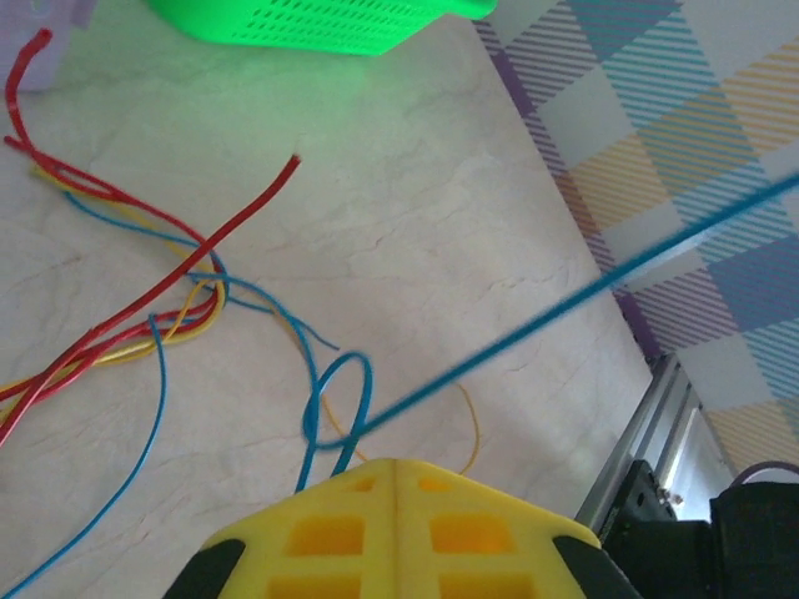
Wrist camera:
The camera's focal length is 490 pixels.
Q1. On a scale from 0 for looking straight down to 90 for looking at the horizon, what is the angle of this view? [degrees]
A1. 47 deg

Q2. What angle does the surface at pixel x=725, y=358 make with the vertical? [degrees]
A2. 1 deg

